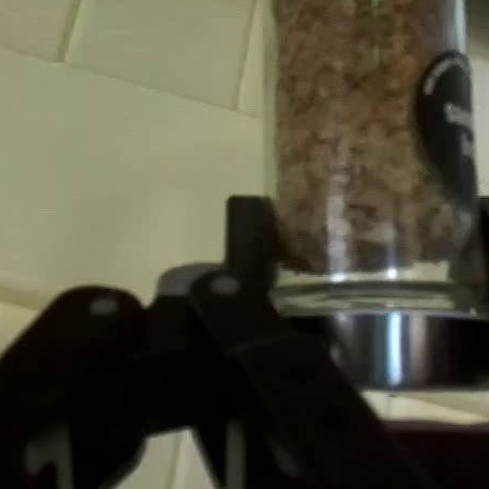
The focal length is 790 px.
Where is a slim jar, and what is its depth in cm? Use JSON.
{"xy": [367, 70], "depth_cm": 14.9}
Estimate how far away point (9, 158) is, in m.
0.306
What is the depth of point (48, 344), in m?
0.109
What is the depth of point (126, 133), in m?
0.324
